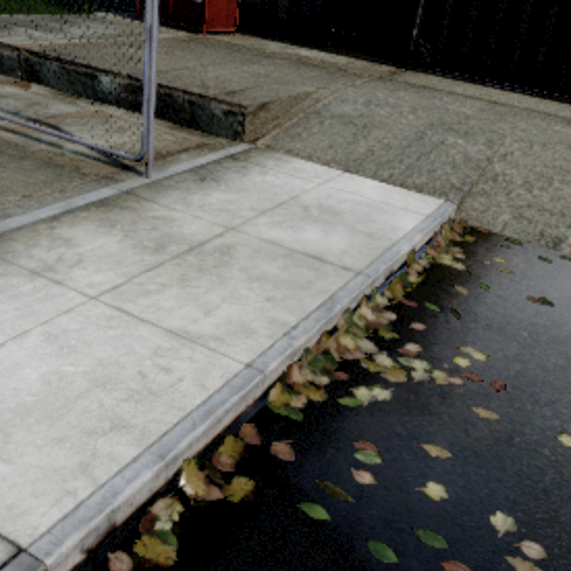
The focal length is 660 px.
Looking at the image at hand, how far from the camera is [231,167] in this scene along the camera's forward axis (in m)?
8.06

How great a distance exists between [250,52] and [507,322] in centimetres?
894

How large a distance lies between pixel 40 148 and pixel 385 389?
5251mm

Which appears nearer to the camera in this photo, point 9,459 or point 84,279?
point 9,459

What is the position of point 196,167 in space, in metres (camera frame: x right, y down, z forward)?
(-1.05, -1.38, 7.88)

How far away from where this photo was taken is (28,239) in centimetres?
558

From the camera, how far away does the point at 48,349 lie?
4.22 metres

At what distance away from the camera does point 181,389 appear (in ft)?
13.2

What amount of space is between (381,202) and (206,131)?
299 centimetres

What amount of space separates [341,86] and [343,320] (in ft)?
22.3

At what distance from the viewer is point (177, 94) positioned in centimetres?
929

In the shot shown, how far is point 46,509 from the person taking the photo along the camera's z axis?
3077 mm

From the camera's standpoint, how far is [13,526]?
2.97 m

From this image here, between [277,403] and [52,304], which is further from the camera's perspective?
[52,304]

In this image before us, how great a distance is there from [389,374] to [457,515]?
4.38 feet

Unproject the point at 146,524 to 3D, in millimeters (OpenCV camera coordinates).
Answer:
(-693, 1195, 3277)

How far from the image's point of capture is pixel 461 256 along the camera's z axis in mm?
7002

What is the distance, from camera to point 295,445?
4.01 m

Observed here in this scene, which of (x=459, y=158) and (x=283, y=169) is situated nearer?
(x=283, y=169)

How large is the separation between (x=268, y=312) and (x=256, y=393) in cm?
88

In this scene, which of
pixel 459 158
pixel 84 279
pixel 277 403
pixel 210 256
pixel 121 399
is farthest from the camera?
pixel 459 158

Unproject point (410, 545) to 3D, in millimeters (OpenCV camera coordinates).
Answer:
(650, 1358, 3429)

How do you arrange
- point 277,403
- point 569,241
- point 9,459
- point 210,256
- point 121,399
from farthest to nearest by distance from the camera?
point 569,241, point 210,256, point 277,403, point 121,399, point 9,459
